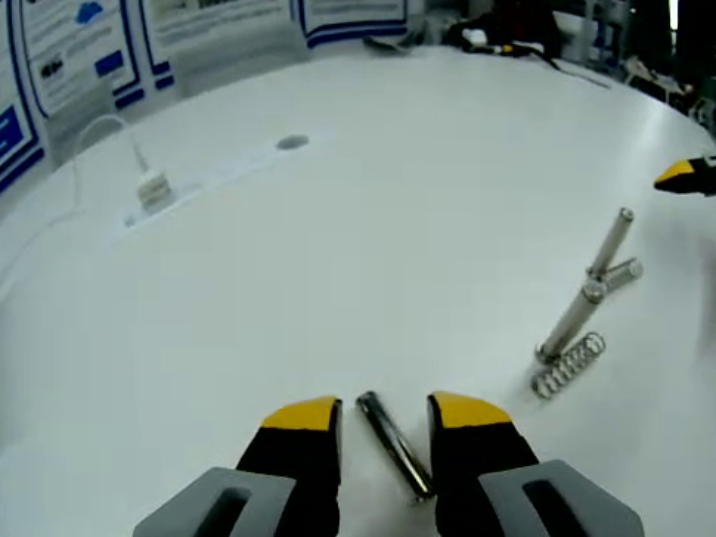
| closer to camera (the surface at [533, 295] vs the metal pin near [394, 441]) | metal pin near [394, 441] |
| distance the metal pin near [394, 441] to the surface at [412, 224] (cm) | 15.6 |
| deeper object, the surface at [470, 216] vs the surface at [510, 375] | surface at [470, 216] |
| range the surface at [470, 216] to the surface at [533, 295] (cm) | 8.6 |
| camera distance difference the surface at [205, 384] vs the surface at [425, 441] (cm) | 2.6 |
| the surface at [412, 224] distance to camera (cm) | 23.0 |
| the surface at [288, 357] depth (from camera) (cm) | 16.3 |
